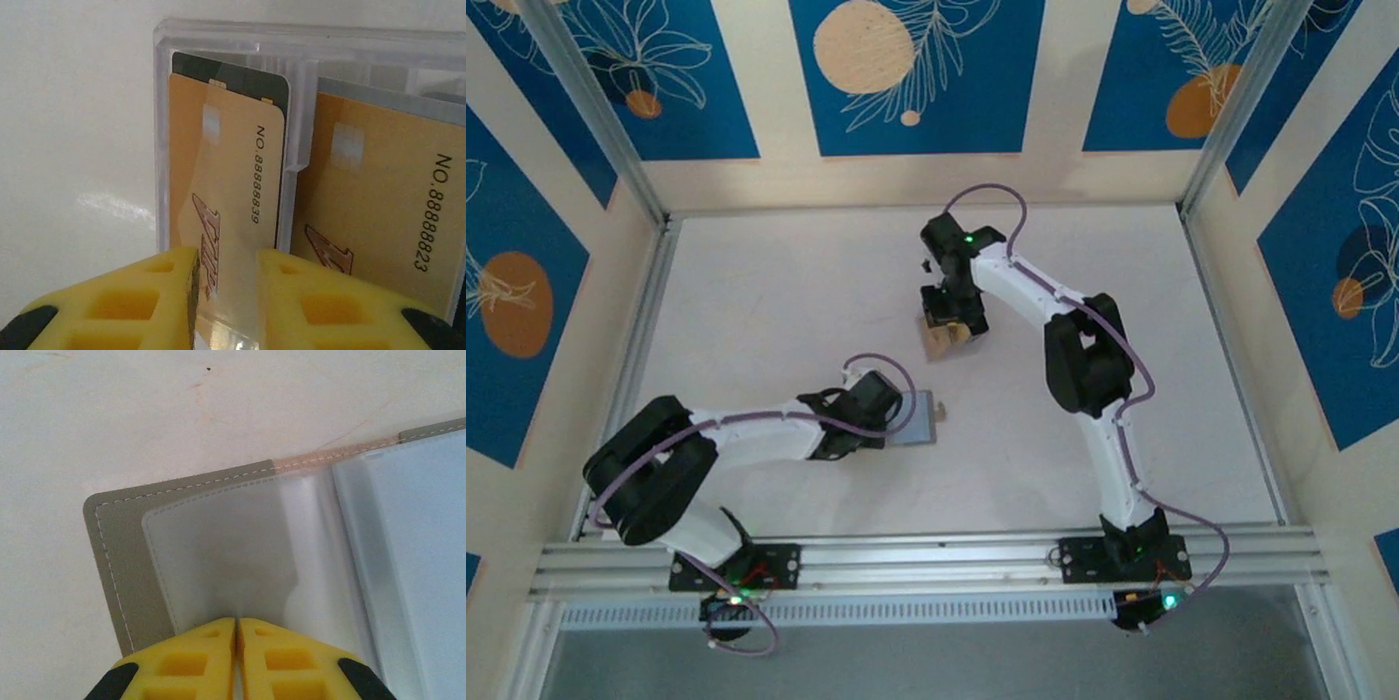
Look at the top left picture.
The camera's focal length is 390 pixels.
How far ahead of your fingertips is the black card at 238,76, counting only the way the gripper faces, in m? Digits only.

0.02

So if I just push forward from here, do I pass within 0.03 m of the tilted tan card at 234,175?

Yep

